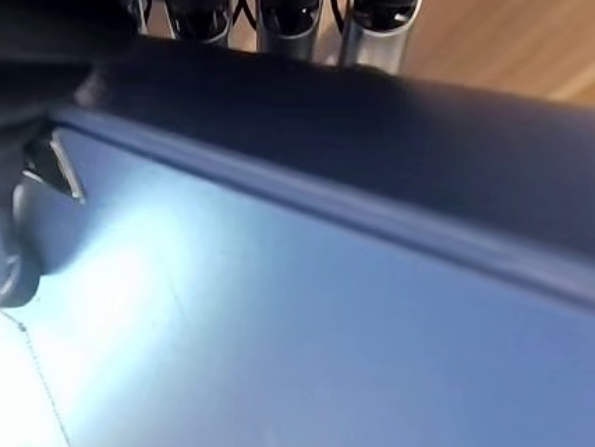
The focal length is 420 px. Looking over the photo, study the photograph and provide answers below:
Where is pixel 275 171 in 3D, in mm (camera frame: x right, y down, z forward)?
(-3, -7, 57)

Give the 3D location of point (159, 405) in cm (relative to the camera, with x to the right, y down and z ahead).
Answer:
(-3.3, 4.4, 9.7)

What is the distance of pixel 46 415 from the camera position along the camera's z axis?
0.133 metres

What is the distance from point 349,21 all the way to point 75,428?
145 millimetres

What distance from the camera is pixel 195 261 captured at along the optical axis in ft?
0.224

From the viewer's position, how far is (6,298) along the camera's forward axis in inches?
3.45

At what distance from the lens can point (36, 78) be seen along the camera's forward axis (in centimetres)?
5.5

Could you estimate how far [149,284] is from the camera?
76 millimetres

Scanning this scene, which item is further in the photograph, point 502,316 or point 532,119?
point 532,119

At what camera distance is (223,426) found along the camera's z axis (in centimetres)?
8.9

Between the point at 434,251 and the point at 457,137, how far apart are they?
28mm

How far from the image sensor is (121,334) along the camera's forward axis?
89mm

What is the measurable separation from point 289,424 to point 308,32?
0.316ft

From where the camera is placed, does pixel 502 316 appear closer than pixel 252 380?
Yes

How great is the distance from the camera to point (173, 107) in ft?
0.218

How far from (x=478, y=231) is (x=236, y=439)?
6.7 centimetres

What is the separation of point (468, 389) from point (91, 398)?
9.9 cm

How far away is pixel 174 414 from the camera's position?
9.6 centimetres

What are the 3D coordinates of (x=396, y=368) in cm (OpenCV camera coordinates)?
(1.4, 2.1, 6.5)
